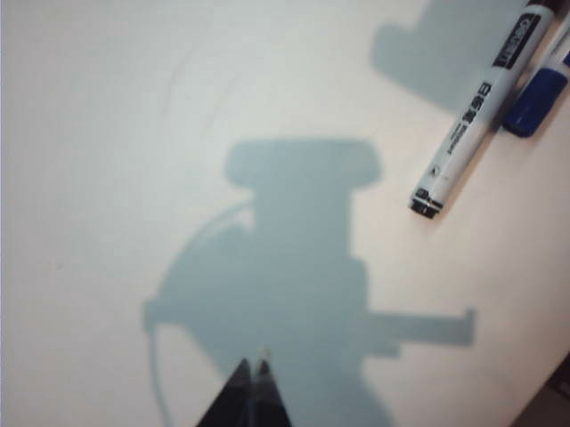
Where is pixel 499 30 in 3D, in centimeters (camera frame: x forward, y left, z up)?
(20.7, -10.6, 9.4)

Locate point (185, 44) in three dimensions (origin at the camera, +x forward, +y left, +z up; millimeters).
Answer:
(243, 64, 102)

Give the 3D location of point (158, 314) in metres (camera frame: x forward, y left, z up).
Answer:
(0.257, 0.085, -0.063)

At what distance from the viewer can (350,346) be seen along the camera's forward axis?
0.763ft

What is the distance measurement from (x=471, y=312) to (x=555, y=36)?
0.480 ft

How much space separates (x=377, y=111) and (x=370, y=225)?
6.3 centimetres

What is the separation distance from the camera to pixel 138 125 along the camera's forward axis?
0.252 metres

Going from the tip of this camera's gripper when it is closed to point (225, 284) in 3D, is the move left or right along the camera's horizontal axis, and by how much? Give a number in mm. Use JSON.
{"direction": "left", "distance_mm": 32}

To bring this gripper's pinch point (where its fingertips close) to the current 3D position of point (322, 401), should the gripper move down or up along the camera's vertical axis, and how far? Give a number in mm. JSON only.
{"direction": "down", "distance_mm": 72}

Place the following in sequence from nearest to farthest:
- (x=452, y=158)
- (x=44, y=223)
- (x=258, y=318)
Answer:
(x=452, y=158)
(x=258, y=318)
(x=44, y=223)

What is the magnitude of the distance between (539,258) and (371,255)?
84 millimetres

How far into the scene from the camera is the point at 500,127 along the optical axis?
0.209m

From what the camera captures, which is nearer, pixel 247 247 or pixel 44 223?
pixel 247 247

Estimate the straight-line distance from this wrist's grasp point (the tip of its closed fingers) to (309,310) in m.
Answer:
0.144

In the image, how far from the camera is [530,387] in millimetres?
214

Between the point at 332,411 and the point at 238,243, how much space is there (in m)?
0.113

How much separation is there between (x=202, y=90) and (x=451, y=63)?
140 millimetres

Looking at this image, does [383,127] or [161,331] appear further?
[161,331]

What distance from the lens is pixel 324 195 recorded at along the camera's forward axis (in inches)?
9.10

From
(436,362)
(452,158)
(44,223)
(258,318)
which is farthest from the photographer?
(44,223)

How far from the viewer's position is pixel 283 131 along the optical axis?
0.234 meters

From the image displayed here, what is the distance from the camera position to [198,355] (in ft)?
0.831

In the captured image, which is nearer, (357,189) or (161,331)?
(357,189)

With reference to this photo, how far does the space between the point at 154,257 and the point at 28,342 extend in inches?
4.51

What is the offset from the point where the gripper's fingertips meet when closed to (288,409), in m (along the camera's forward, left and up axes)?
(0.148, -0.007, -0.079)

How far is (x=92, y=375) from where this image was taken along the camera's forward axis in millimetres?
270

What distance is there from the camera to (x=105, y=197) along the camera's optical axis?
0.260 meters
